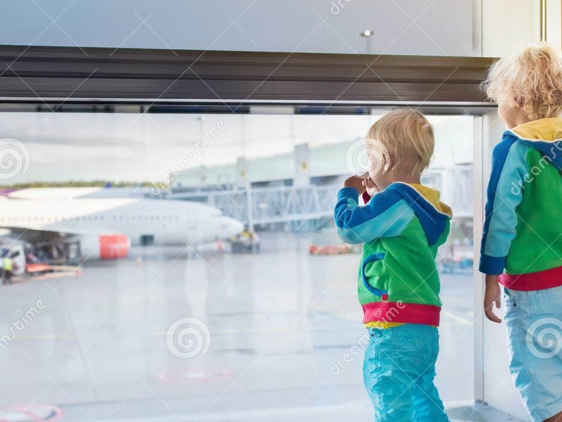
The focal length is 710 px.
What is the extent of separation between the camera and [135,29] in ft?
7.13

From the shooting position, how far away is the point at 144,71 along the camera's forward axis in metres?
2.11

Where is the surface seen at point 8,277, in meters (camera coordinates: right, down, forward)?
(-0.95, 0.23, 2.48)

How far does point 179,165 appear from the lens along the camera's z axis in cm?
243

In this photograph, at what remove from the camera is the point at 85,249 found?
258 centimetres

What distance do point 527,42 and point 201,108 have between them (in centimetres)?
119

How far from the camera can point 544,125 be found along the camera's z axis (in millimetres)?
2087

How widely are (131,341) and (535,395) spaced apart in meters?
1.38

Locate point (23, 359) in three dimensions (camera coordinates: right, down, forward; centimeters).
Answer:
(-87, 50, 237)

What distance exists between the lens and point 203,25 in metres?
2.23

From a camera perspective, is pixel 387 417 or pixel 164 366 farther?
pixel 164 366

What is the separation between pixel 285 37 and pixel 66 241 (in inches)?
42.1

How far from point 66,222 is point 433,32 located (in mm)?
1444

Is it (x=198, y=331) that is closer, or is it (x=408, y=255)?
(x=408, y=255)

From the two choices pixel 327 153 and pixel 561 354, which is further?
pixel 327 153

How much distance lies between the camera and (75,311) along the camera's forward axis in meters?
2.45

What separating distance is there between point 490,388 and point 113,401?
138 cm

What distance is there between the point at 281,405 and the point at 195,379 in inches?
12.7

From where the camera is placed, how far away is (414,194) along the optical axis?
6.73 feet

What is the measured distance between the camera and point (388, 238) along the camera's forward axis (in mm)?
2073

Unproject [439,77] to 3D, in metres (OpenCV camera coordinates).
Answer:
(0.51, -0.43, 2.36)
